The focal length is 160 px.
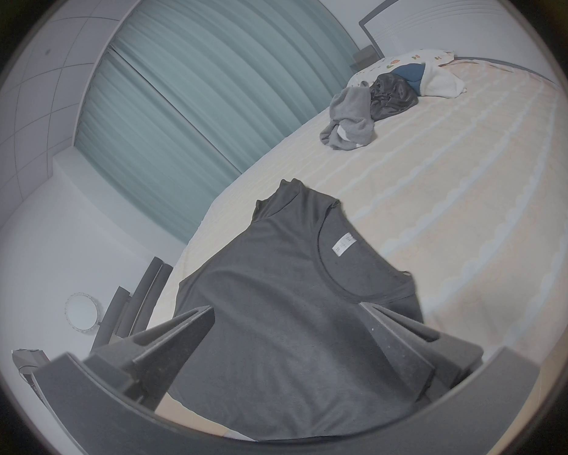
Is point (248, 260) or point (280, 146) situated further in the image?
point (280, 146)

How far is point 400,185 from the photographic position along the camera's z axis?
0.20 m

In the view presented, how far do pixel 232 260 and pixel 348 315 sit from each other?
0.31 m

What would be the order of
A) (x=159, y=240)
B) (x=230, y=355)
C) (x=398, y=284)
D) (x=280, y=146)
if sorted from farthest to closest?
(x=159, y=240) > (x=280, y=146) > (x=230, y=355) > (x=398, y=284)

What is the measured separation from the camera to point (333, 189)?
0.31 metres

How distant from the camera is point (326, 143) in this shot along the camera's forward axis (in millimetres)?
482

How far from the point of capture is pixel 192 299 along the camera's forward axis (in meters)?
0.40

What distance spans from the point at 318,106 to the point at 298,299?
161.7 cm

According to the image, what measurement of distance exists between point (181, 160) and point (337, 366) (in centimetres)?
205.1

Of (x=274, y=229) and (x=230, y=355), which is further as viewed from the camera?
(x=274, y=229)

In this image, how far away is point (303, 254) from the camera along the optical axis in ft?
0.82

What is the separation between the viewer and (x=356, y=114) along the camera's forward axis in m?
0.32

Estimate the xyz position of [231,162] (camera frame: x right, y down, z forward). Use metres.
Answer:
(-0.556, -0.687, 1.551)

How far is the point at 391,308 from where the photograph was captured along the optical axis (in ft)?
0.41

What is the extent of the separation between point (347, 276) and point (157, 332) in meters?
0.19

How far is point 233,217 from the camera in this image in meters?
0.64

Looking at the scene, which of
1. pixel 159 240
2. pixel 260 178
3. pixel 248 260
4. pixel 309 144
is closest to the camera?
pixel 248 260

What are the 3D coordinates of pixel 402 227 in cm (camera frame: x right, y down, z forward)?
(14.7, 0.0, 16.9)

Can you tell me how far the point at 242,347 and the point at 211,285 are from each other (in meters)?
0.22

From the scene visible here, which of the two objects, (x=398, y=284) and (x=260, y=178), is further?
(x=260, y=178)

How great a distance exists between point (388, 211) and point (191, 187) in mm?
2063

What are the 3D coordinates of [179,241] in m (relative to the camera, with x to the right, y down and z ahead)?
(-1.737, 0.232, 2.317)

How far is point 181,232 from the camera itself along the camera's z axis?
7.281ft
